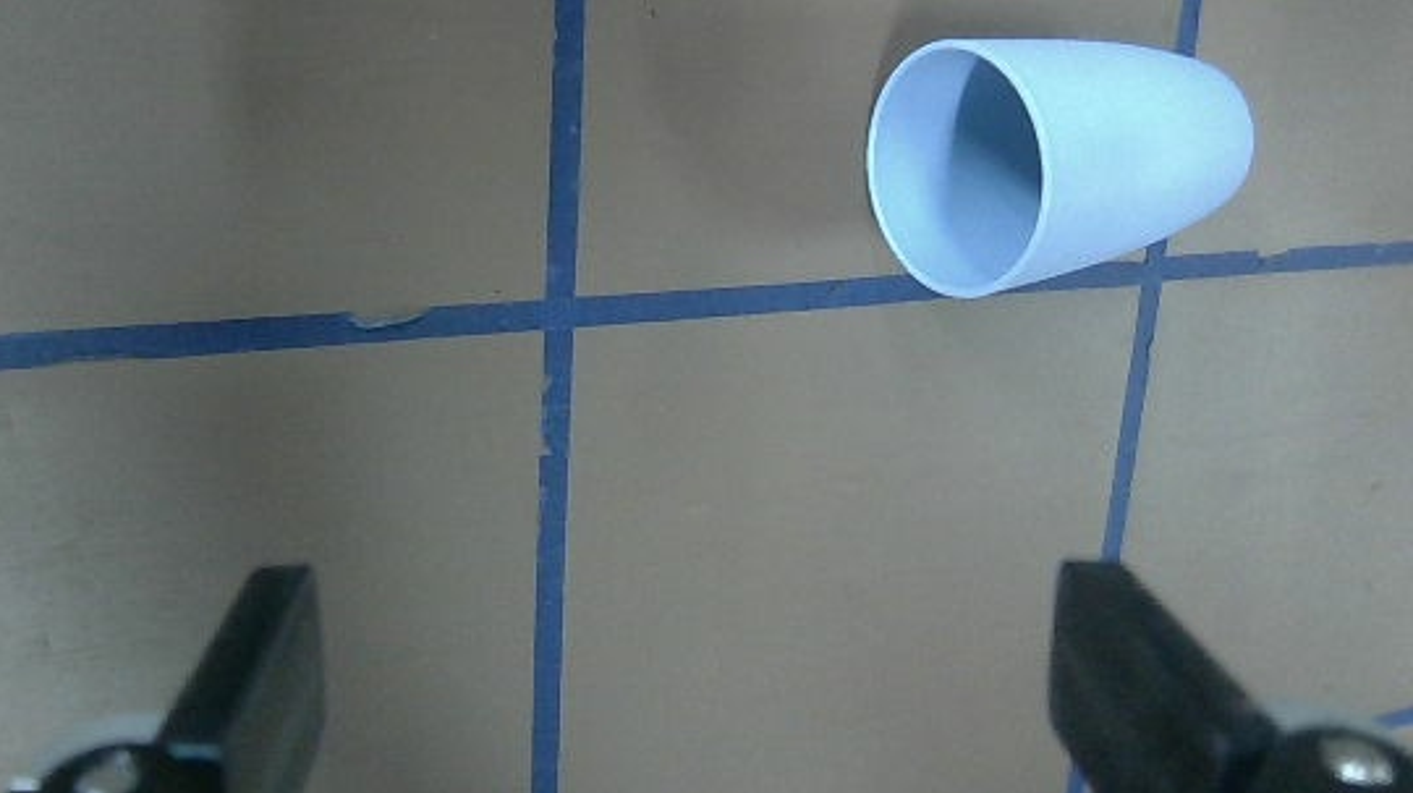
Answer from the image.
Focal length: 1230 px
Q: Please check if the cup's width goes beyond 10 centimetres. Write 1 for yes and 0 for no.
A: 0
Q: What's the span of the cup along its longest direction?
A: 12.2 centimetres
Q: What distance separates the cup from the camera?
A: 35.1 centimetres
